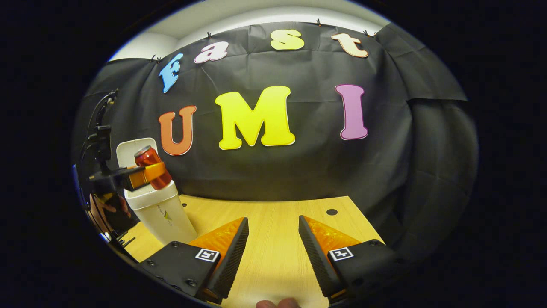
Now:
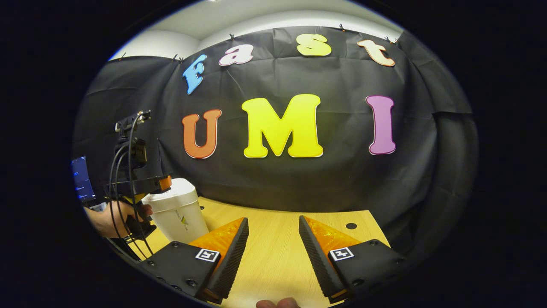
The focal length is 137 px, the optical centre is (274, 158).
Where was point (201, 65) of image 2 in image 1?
[178, 64]
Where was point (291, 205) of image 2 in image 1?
[269, 195]
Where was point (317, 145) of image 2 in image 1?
[289, 133]
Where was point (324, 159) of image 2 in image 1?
[297, 146]
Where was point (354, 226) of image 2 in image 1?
[334, 212]
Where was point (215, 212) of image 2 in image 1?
[198, 208]
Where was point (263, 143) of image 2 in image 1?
[237, 135]
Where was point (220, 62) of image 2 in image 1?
[196, 60]
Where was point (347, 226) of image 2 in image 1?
[327, 212]
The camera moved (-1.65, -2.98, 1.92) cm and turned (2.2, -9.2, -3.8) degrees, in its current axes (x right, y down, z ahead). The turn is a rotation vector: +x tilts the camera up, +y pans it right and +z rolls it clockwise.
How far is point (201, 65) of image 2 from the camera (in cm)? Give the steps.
In image 1: (178, 64)
Lens distortion: too large to triangulate
Depth ≈ 61.4 cm
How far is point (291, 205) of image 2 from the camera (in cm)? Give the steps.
In image 1: (269, 195)
Lens distortion: too large to triangulate
Depth ≈ 66.7 cm
